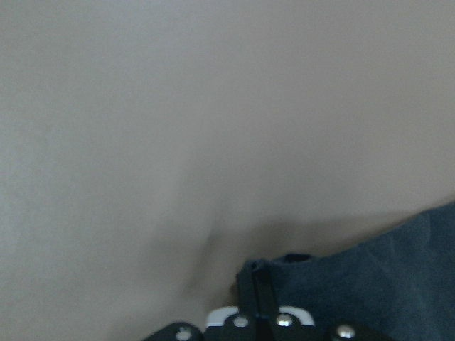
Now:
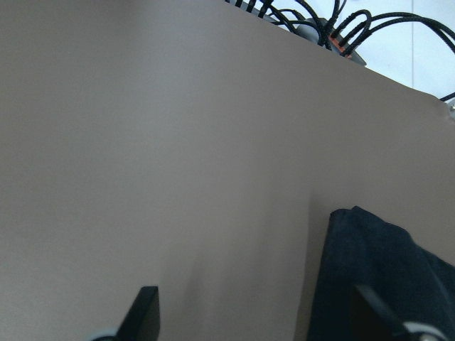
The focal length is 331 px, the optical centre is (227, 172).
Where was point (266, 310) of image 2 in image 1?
out of view
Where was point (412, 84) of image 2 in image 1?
out of view
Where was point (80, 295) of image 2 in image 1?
out of view
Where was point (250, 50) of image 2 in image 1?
out of view
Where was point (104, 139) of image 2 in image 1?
out of view
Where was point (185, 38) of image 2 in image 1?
out of view
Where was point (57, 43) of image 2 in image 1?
out of view
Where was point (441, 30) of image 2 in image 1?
out of view
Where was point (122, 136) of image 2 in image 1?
out of view
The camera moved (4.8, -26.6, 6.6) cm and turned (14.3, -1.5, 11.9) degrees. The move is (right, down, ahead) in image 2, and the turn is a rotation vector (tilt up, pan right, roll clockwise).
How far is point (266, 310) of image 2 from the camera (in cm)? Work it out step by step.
Match in image 1: out of view, so can't triangulate
Estimated depth ≈ 21.3 cm
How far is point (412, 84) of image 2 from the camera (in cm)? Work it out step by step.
Match in image 1: out of view, so can't triangulate
Estimated depth ≈ 41.8 cm
